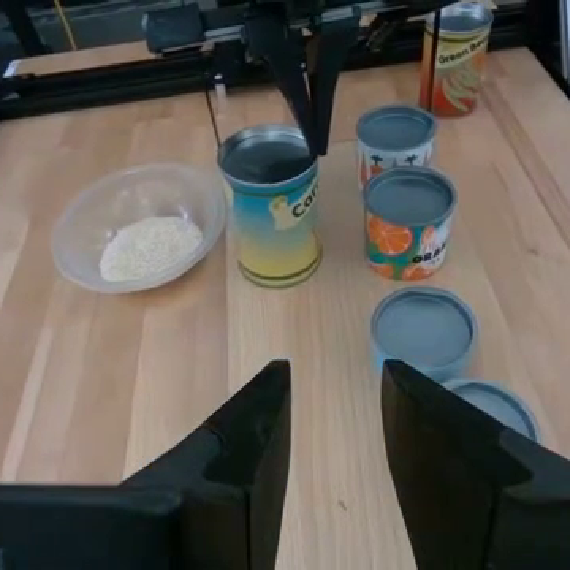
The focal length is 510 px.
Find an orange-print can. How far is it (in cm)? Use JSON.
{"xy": [452, 70], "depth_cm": 54.0}
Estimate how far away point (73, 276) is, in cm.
43.1
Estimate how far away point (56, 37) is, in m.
2.621
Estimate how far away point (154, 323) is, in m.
0.445
